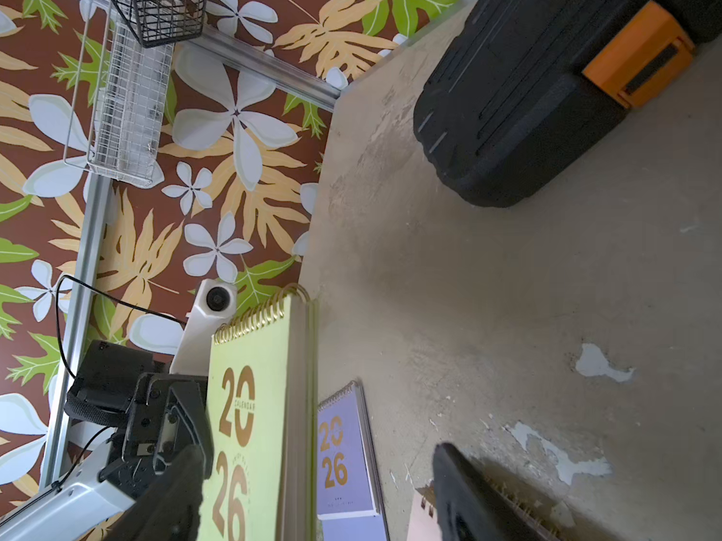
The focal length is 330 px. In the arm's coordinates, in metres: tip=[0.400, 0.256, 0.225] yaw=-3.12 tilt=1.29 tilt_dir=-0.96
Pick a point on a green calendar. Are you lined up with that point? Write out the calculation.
Green calendar: at (255, 440)
Going straight down, the gripper lands at: (657, 459)
Gap right in the image: about -0.055 m
Gap up in the image: about 0.006 m
Image right, in the arm's axes = (cos(yaw), sin(yaw)) = (cos(-3.12), sin(-3.12)) = (-1.000, -0.022)
Image up, in the arm's axes = (-sin(yaw), cos(yaw)) = (0.022, -1.000)
Move = gap right * image right + gap up * image up = -0.055 * (-1.000, -0.022) + 0.006 * (0.022, -1.000) = (0.055, -0.005) m
Goal = tip + move = (0.400, 0.256) + (0.055, -0.005) = (0.455, 0.251) m
Length of the move = sqrt(0.055^2 + (-0.005)^2) = 0.055 m
Lined up (within 0.02 m)? 0.055 >= 0.02, so no
